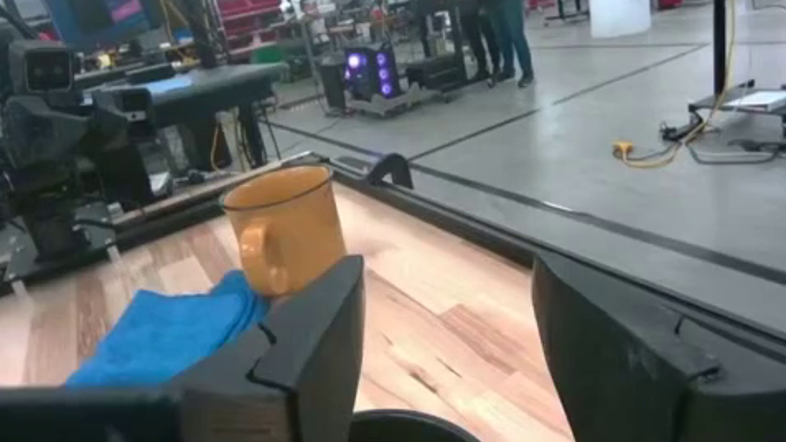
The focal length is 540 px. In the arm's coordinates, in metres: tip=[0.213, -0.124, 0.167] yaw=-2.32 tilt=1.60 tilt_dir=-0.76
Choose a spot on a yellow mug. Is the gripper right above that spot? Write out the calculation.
Yellow mug: at (280, 208)
Going straight down, the gripper lands: below the picture
Error right in the picture: about -0.129 m
Error up in the picture: about 0.343 m
Picture right, in the arm's axes = (cos(yaw), sin(yaw)) = (cos(-2.32), sin(-2.32)) = (-0.681, -0.732)
Picture up, in the arm's axes = (-sin(yaw), cos(yaw)) = (0.732, -0.681)
Move = error right * picture right + error up * picture up = -0.129 * (-0.681, -0.732) + 0.343 * (0.732, -0.681) = (0.339, -0.139) m
Target = tip + move = (0.213, -0.124) + (0.339, -0.139) = (0.552, -0.263) m
Length of the move = sqrt(0.339^2 + (-0.139)^2) = 0.366 m
Lined up (within 0.02 m)? 0.366 >= 0.02, so no
